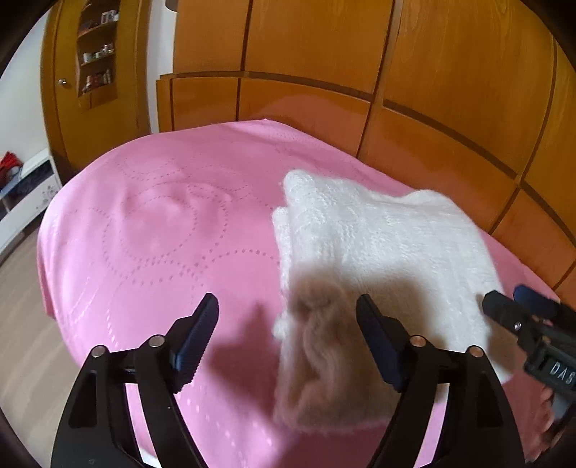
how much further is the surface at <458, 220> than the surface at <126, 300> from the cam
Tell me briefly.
Around 2.8 cm deeper.
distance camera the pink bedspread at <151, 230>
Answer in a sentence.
I'd estimate 19.6 cm.
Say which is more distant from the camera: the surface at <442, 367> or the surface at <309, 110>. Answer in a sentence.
The surface at <309, 110> is deeper.
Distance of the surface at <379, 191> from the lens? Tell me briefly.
35.3 cm or so.
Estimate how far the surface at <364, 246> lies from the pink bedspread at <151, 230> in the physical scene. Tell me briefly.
Around 19.7 cm.
